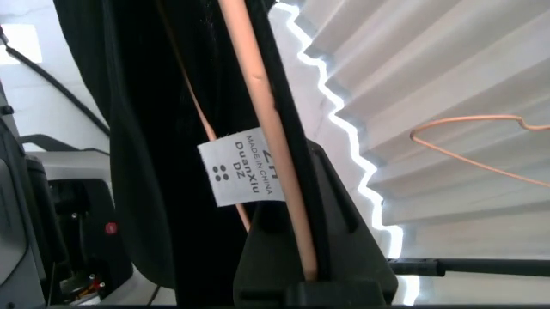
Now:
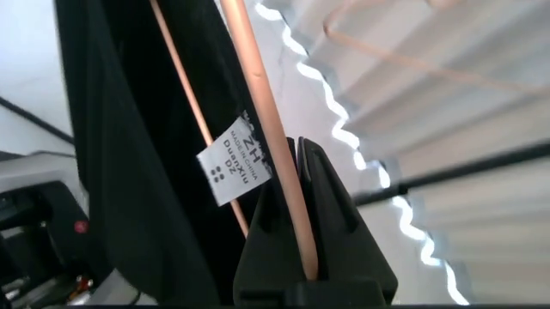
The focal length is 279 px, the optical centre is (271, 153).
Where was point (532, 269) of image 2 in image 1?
out of view
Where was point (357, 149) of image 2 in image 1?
[378, 205]
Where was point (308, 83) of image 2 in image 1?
[340, 133]
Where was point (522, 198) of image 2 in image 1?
out of view
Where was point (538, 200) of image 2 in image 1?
out of view
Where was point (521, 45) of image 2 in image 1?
out of view
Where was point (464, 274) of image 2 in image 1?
out of view
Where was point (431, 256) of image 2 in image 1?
out of view
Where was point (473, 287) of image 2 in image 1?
out of view
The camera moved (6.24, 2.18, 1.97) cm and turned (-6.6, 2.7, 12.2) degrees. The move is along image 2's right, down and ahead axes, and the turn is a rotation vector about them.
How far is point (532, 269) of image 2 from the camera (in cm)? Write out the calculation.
In image 1: out of view, so can't triangulate
Depth by eye ~ 112.7 cm
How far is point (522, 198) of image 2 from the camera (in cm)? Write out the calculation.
In image 1: out of view, so can't triangulate
Depth by eye ~ 101.5 cm
